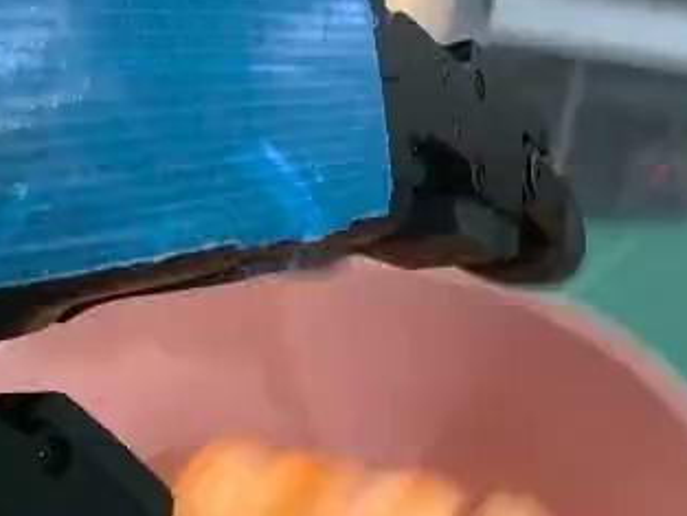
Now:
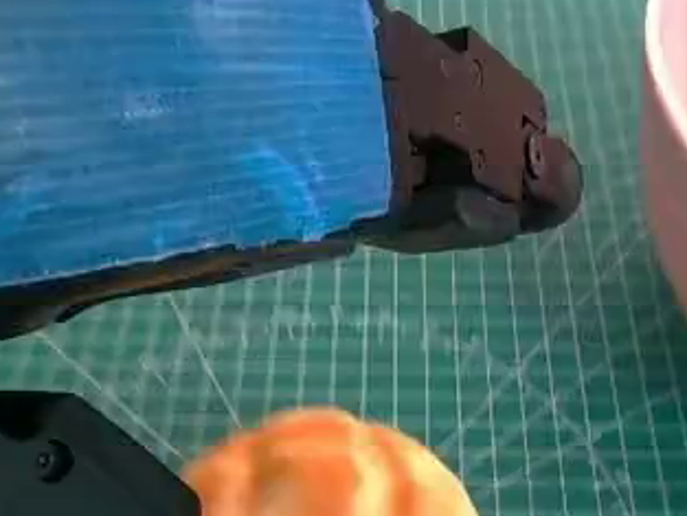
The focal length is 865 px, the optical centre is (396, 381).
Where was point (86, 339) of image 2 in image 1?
out of view
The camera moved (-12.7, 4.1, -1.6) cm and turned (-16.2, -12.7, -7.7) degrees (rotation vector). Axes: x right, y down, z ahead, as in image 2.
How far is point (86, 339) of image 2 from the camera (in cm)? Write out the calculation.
In image 1: out of view, so can't triangulate
Depth by eye ≈ 26.5 cm
